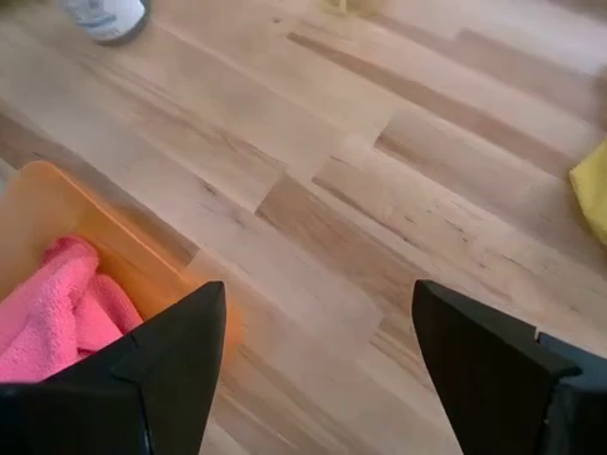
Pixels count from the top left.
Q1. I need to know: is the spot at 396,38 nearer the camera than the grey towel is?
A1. There isn't a grey towel in this view.

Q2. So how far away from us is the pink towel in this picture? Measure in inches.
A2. The camera is separated from the pink towel by 9.4 inches.

